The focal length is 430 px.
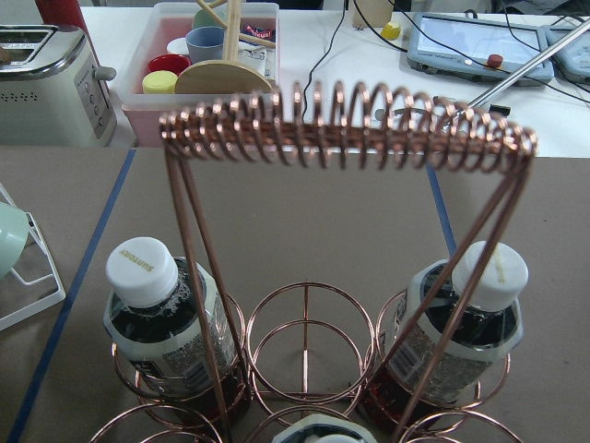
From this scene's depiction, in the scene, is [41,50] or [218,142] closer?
[218,142]

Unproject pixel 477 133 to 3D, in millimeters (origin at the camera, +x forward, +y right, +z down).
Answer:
(99, 42, -21)

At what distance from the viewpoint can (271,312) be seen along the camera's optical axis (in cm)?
42.3

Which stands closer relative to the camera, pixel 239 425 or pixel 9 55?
pixel 239 425

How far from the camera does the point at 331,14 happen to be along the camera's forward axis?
1088 millimetres

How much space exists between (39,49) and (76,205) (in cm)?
25.2

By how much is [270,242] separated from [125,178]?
0.696 feet

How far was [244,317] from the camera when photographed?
0.42 metres

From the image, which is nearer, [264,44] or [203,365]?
[203,365]

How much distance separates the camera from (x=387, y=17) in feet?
3.29

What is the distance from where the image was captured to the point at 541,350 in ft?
1.31

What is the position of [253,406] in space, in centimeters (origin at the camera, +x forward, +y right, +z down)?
(36.3, -3.5, 15.4)

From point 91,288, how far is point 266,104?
0.40 metres

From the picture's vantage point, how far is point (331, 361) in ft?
1.28

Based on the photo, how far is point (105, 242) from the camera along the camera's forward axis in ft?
1.56

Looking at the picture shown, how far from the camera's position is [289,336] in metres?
0.41

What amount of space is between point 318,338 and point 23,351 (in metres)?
0.27

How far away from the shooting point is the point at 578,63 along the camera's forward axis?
0.89m

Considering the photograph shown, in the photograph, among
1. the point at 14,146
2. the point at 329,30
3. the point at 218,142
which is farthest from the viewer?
the point at 329,30

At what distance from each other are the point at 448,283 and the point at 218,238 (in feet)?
1.01

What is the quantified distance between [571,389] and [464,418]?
0.358 feet

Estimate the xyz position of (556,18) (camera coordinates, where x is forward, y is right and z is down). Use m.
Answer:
(1.073, 0.657, -0.516)

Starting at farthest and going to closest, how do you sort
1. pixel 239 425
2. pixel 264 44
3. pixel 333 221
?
pixel 264 44 → pixel 333 221 → pixel 239 425
